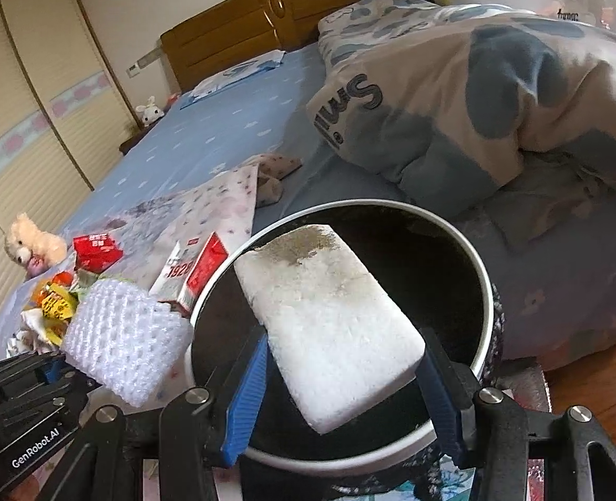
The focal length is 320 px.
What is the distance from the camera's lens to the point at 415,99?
1.020 ft

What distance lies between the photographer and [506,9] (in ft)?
1.730

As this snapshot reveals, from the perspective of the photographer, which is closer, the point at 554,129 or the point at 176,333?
the point at 176,333

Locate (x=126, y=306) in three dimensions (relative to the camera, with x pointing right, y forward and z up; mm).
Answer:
(-96, 150, -29)

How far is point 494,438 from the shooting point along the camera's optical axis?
5.3 centimetres

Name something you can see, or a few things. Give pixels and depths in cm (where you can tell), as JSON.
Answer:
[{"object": "dirty white sponge block", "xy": [328, 320], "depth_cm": 11.0}, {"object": "teddy bear", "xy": [31, 240]}, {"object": "net sleeve", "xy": [123, 347]}, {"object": "bin", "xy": [484, 288], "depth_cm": 15.9}]

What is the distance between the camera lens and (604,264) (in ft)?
0.976

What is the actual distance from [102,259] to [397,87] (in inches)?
17.60

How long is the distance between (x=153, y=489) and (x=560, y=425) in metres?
0.222

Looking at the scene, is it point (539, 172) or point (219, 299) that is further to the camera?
point (539, 172)

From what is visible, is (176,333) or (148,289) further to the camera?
(148,289)

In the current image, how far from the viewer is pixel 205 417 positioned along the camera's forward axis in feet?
0.224

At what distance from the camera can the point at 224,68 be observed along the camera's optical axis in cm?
198.4

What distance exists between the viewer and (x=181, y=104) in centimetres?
180.1

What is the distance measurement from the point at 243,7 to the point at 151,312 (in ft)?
7.533

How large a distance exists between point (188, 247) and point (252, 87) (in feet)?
4.361

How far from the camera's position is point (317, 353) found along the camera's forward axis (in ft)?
0.337

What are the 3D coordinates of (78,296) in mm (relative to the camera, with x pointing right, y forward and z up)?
(-265, 301, -51)
